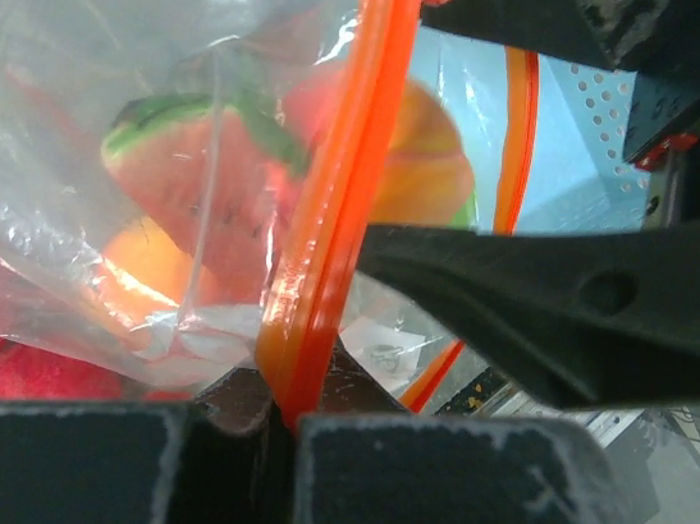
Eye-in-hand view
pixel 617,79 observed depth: 37.6 centimetres
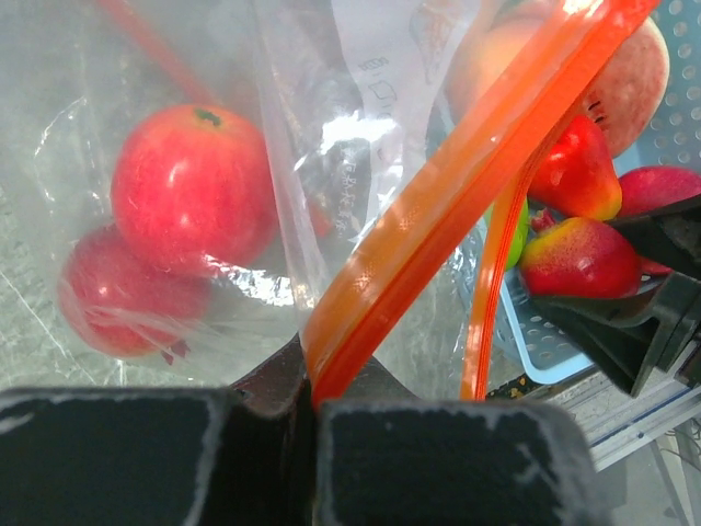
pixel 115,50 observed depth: 26.7 centimetres
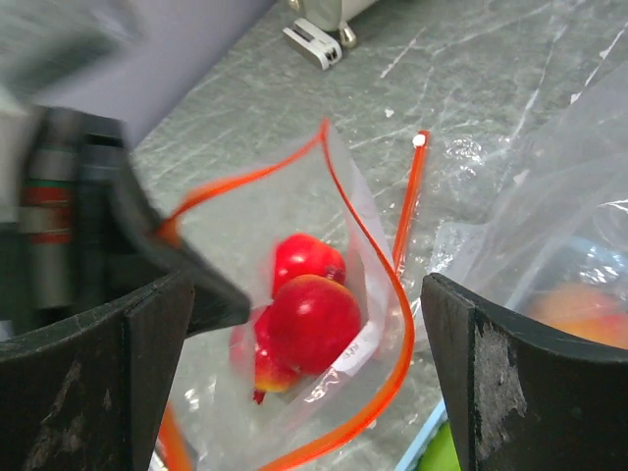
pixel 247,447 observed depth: 36.1 centimetres
